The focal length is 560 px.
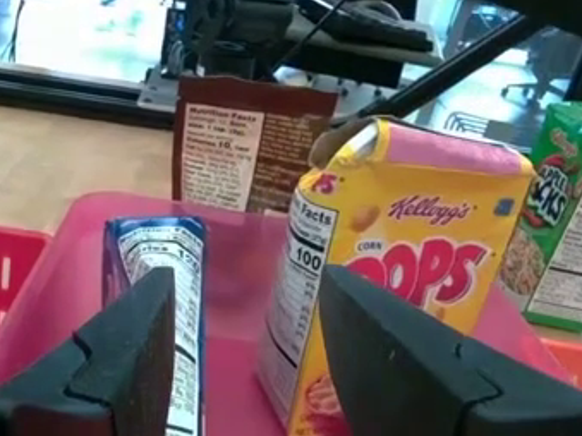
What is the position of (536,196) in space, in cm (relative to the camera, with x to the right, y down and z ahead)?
(14.8, -1.4, 37.3)

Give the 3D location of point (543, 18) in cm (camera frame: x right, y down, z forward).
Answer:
(12.4, -10.1, 29.8)

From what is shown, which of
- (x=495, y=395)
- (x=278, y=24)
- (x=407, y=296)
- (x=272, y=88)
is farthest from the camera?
(x=278, y=24)

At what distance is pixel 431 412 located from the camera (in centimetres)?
7.1

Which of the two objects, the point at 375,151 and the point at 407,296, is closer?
the point at 375,151

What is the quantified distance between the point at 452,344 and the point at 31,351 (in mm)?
154

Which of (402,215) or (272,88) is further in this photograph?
(272,88)

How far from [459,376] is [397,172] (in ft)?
0.434

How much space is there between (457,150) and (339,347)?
0.121m

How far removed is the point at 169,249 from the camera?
7.28 inches

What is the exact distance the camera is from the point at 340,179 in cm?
19.5

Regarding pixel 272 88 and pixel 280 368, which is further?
pixel 272 88

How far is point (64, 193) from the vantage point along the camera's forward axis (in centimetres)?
38.1

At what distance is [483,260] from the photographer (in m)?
0.220

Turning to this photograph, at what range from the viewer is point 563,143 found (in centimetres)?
35.5

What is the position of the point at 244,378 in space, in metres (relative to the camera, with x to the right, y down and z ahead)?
(-0.022, 0.074, 0.261)

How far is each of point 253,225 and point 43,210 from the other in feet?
0.562

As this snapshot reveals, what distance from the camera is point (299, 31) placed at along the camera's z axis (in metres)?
0.912

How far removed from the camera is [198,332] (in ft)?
0.531

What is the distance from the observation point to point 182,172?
0.965ft

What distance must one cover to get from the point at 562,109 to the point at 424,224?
0.215 m

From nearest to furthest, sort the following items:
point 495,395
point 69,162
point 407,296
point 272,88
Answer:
point 495,395 → point 407,296 → point 272,88 → point 69,162

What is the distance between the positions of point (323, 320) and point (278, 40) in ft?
1.593
